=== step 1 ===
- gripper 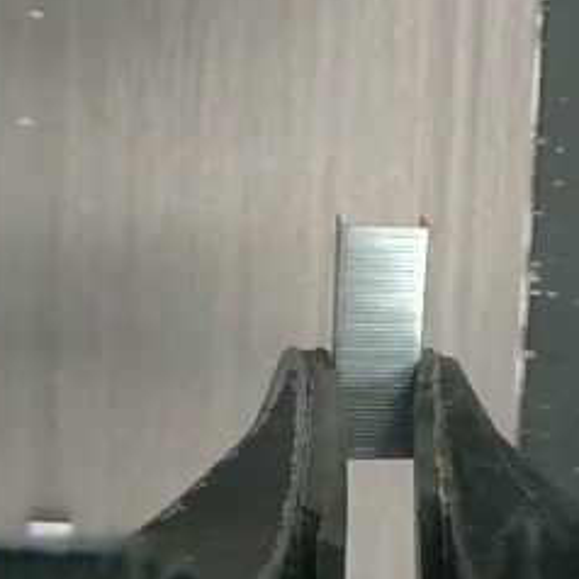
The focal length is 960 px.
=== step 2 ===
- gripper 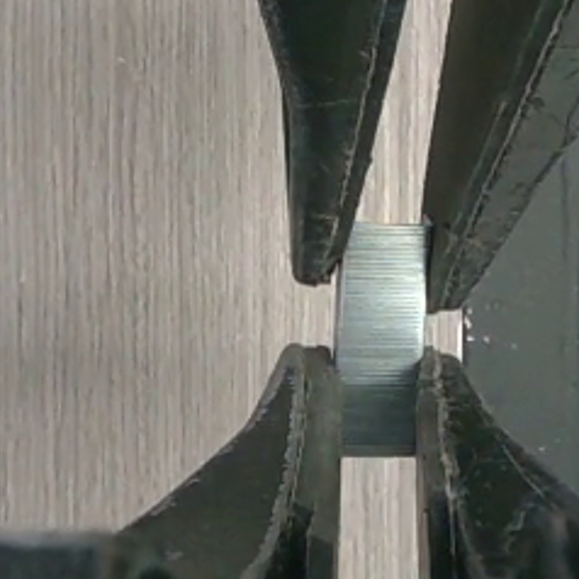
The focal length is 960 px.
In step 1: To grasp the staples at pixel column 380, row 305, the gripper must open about 0.5 in.
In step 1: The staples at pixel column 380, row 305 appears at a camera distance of 5.3 in.
